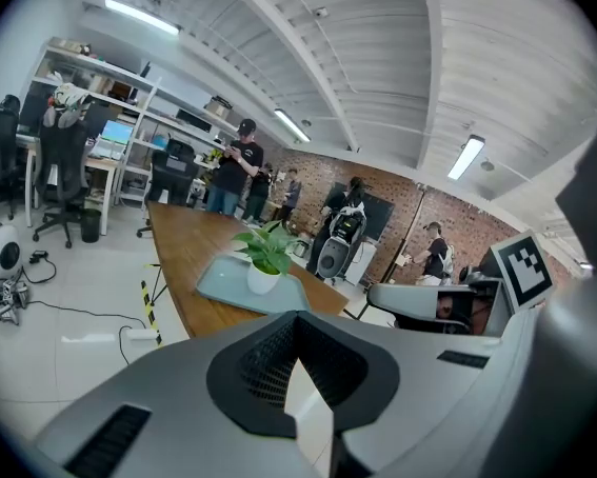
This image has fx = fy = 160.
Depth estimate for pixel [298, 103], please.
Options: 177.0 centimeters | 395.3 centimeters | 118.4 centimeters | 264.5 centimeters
264.5 centimeters
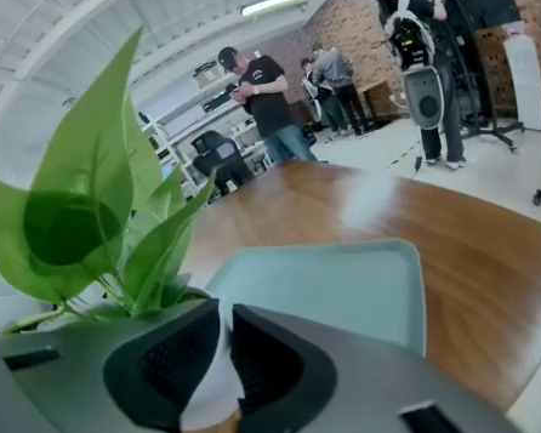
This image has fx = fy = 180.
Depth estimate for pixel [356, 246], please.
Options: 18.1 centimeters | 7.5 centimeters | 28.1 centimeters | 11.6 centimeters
28.1 centimeters
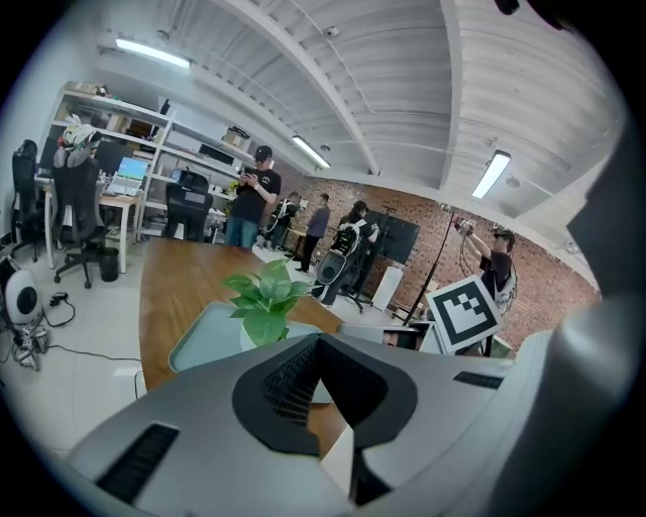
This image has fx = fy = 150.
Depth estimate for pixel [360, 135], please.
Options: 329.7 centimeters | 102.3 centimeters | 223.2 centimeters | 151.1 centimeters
223.2 centimeters
